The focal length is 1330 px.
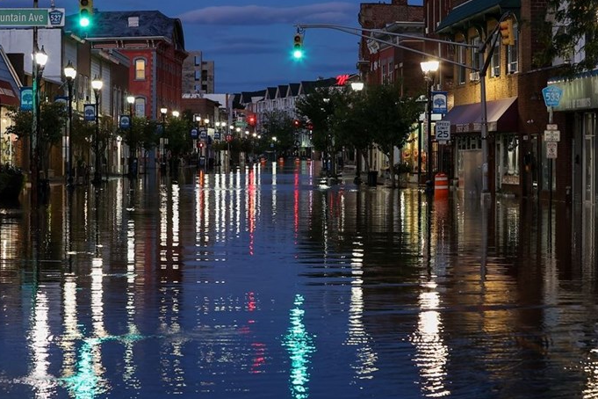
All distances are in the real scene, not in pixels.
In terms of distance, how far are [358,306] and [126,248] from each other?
9.77 m

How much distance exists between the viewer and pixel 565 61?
4865 cm

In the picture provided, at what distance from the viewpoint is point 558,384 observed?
10.7 m

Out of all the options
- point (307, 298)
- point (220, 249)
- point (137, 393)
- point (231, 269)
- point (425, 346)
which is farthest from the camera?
point (220, 249)

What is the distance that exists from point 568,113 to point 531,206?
21.9 feet

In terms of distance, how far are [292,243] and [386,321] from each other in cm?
1223

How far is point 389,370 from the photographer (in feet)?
37.0

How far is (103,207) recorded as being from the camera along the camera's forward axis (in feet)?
137

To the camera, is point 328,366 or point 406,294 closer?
point 328,366

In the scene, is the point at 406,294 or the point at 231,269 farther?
the point at 231,269

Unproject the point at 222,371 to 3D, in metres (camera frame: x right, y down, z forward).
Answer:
(-0.64, 1.44, 11.22)

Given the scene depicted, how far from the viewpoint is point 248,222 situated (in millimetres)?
33963

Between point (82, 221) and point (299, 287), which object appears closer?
point (299, 287)

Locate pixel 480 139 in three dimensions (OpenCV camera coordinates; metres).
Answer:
(8.45, -2.80, 62.28)

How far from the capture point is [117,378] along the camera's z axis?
10.8 m

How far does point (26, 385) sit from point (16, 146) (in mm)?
62794

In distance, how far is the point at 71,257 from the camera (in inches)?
886

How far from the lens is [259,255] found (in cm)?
2353

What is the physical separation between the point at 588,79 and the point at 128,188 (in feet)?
86.9

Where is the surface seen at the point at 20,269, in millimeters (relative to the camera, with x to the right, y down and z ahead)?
(-4281, 1076, 20355)

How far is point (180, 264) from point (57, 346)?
8.98 metres

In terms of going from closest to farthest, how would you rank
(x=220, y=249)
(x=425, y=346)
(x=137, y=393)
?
(x=137, y=393)
(x=425, y=346)
(x=220, y=249)

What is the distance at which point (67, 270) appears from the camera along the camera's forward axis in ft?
66.4
